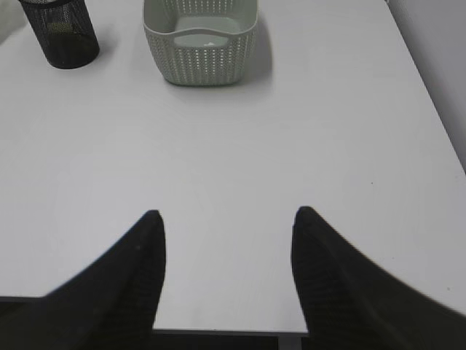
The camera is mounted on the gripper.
pointing at the basket at column 201, row 28: required horizontal and vertical move
In millimeters, please. Just the number. Count right and down as positive.
Answer:
[-29, -40]
With 860 mm more along my pointing direction, would I still be short of the basket at column 201, row 28? (yes/no)
Answer:
no
